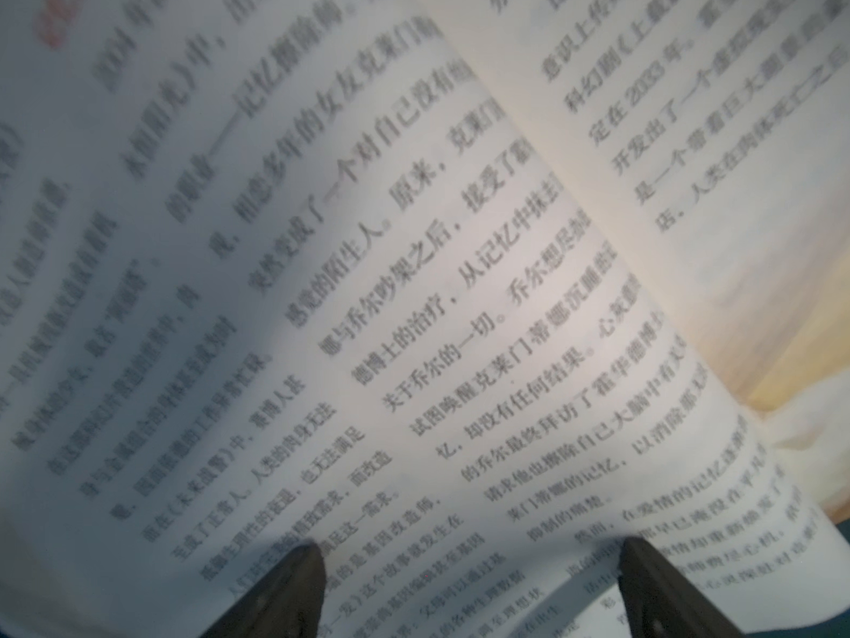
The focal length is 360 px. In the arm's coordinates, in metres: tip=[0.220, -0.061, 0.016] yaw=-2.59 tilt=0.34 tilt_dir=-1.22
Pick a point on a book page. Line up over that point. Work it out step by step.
Book page: pixel (309, 324)
Spot straight below the gripper: (475, 530)
Error right in the picture ~ -0.034 m
Error up in the picture ~ 0.054 m
Picture right, in the arm's axes = (cos(yaw), sin(yaw)) = (cos(-2.59), sin(-2.59)) = (-0.852, -0.524)
Picture up, in the arm's axes = (-sin(yaw), cos(yaw)) = (0.524, -0.852)
Move = error right * picture right + error up * picture up = -0.034 * (-0.852, -0.524) + 0.054 * (0.524, -0.852) = (0.057, -0.028) m
Target = tip + move = (0.220, -0.061) + (0.057, -0.028) = (0.277, -0.089) m
Length of the move = sqrt(0.057**2 + (-0.028)**2) = 0.064 m
Lined up to begin with (within 0.02 m)? 0.064 >= 0.02, so no
